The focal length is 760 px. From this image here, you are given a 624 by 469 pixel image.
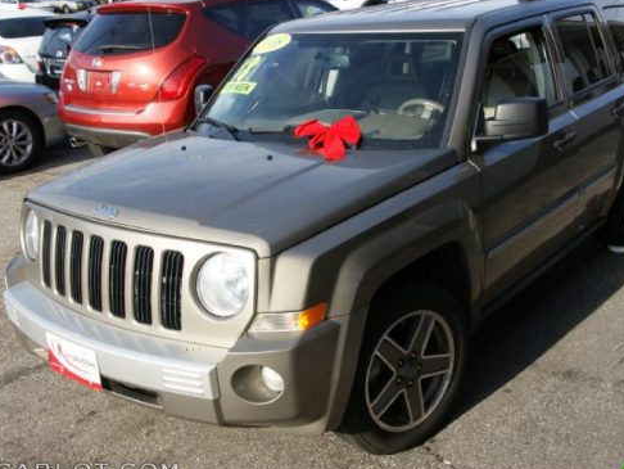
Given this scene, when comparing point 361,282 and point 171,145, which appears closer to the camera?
point 361,282

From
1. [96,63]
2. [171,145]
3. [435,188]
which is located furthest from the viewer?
[96,63]

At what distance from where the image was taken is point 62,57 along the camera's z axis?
37.2 feet

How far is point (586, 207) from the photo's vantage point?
4.53m

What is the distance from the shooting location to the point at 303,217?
2809mm

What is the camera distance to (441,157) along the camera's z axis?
3334 millimetres

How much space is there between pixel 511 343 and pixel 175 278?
2.16m

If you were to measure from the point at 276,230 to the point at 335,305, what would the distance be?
0.34 meters

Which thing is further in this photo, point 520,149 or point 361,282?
point 520,149

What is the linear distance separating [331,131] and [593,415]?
178 centimetres

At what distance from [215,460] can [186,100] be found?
455 centimetres

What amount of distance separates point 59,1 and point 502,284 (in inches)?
1562

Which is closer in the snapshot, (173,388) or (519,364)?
(173,388)

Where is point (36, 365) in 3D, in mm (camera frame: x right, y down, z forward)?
(-1483, 704, 4203)

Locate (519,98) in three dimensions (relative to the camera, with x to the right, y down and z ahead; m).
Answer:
(1.04, -0.68, 3.78)

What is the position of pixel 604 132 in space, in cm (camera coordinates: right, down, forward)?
(178, -62, 457)

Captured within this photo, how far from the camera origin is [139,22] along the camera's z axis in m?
7.63

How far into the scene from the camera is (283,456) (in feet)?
10.9

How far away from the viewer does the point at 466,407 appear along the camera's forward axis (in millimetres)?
3613

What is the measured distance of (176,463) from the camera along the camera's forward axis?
333 centimetres

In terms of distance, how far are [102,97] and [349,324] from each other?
544 cm

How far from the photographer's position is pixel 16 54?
1252 cm

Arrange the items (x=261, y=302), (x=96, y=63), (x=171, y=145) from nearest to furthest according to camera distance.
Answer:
(x=261, y=302), (x=171, y=145), (x=96, y=63)
